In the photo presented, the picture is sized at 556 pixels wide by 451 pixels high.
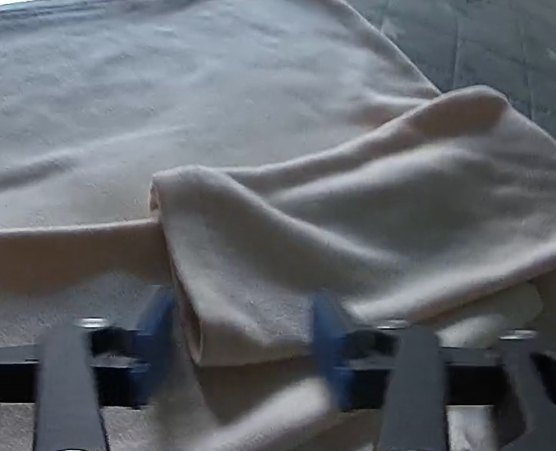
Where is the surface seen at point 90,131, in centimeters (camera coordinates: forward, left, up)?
(23.8, 8.0, 4.0)

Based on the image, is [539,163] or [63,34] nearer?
[539,163]

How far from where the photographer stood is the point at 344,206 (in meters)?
0.21

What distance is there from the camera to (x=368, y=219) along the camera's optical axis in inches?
8.18

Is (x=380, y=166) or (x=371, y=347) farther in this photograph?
(x=380, y=166)

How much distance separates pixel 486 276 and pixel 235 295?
3.44 inches

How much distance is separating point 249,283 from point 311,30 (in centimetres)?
19.9

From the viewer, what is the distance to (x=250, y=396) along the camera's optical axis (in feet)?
0.51

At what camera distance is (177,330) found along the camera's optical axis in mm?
170

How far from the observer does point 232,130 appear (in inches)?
9.81

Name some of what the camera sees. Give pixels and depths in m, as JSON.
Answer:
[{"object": "cream garment", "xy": [98, 94], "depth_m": 0.257}, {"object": "table", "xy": [512, 1], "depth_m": 0.464}]

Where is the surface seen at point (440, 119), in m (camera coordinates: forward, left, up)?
(0.242, -0.071, 0.045)

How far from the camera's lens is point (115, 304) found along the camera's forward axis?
0.17 m

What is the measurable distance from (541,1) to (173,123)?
0.42 meters

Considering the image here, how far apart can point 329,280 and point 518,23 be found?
348mm

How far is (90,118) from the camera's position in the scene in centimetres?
24.3

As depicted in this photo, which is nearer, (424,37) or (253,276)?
(253,276)

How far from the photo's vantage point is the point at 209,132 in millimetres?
245
